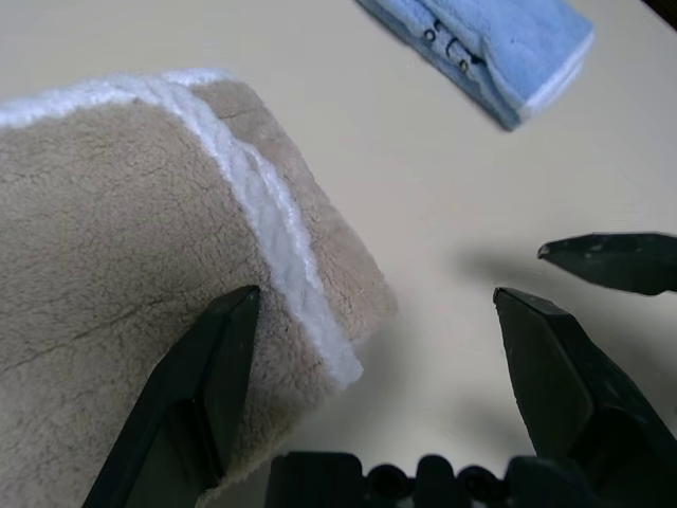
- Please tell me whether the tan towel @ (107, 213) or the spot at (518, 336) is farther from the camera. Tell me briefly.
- The tan towel @ (107, 213) sits farther back.
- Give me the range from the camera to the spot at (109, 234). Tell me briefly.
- Looks like 13.1 cm.
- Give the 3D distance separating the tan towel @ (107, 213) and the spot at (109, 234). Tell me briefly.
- I'd say 0.7 cm.
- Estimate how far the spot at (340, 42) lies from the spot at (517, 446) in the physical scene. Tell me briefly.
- ~23.9 cm
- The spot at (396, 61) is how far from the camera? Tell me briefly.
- Depth: 26.4 cm.
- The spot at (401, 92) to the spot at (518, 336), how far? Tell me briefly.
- That's roughly 19.3 cm.
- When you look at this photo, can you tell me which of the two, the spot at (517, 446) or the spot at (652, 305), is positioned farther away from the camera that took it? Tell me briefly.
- It's the spot at (652, 305).
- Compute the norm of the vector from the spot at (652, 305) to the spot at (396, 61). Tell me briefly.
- About 21.6 cm.
